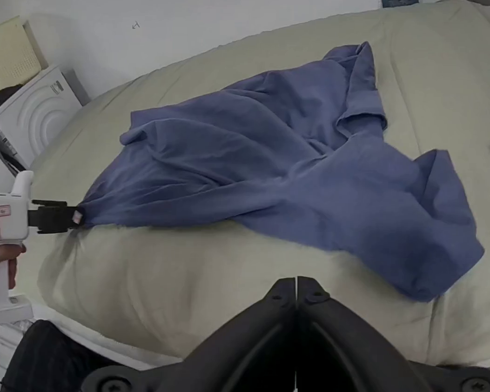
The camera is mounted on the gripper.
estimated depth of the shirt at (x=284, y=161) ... 14in
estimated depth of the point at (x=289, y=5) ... 37in
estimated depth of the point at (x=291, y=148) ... 14in
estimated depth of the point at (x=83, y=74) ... 57in
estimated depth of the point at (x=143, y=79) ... 45in
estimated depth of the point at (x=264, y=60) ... 27in
